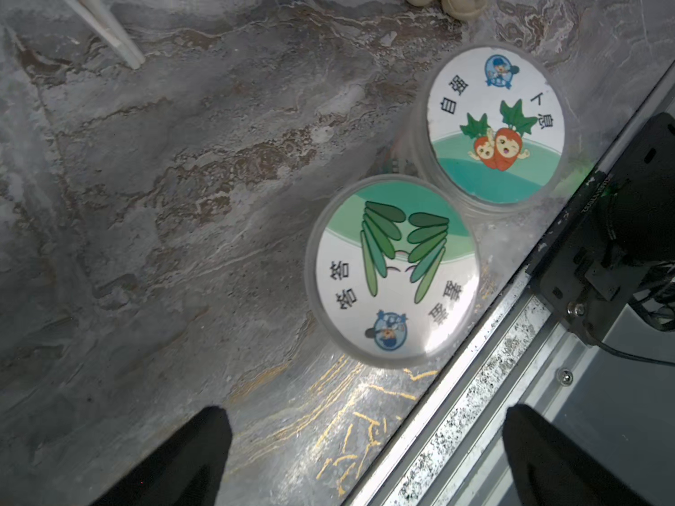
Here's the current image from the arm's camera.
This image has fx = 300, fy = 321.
Forward distance along the approach axis, fingertips to the leaf-lidded seed container seen at x=392, y=270?
=> Approximately 56 mm.
How does the arm need to move the fingertips, in the gripper frame, to reach the carrot-lidded seed container seen at x=496, y=124?
=> 64 mm to the right; 74 mm up; 97 mm forward.
In which lateral direction, left or right, does the leaf-lidded seed container seen at x=392, y=270 sit relative to the gripper?
=> Right.
vertical distance from gripper axis to the leaf-lidded seed container seen at x=392, y=270 (end-effector frame)?
=> 20 mm up.
